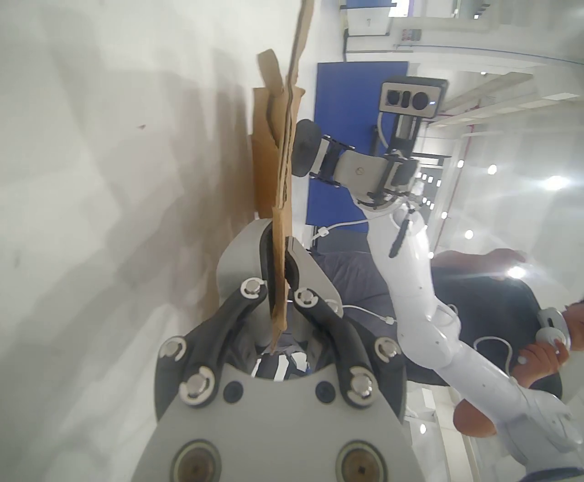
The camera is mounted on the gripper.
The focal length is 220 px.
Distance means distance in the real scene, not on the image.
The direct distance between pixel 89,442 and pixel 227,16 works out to 25.7 cm.
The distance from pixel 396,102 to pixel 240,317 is 27.9 cm.
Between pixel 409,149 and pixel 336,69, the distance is 33.8 cm.
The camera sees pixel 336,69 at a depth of 46.5 cm.
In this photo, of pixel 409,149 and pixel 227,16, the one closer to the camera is pixel 227,16.
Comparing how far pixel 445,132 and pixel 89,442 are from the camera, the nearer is pixel 89,442.
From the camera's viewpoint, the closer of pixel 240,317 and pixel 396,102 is pixel 240,317.
